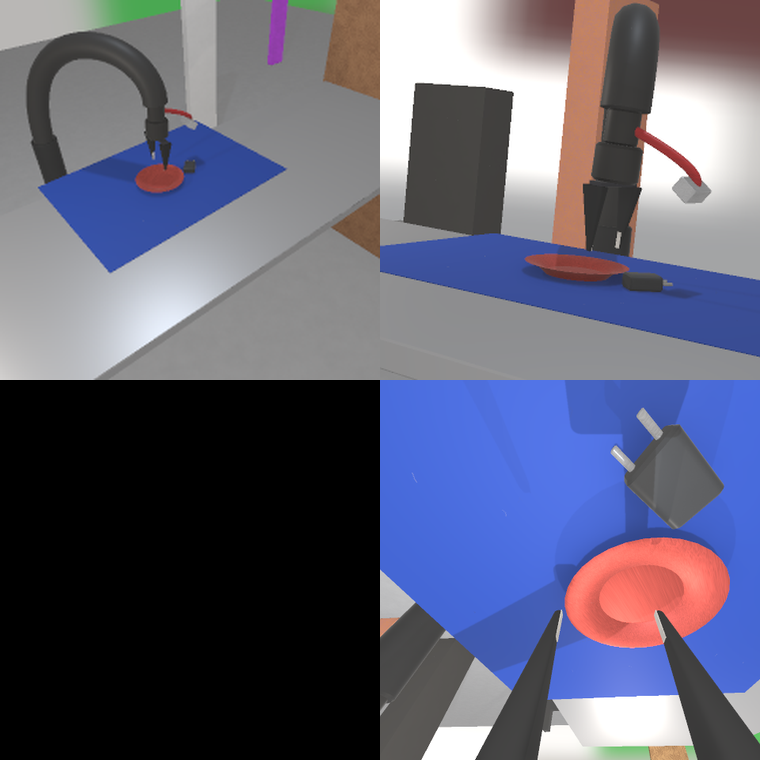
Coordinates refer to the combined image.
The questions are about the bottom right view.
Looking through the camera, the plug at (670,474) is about 0.09 meters away.
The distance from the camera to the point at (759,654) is 0.22 meters.
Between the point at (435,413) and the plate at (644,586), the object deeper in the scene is the plate at (644,586).
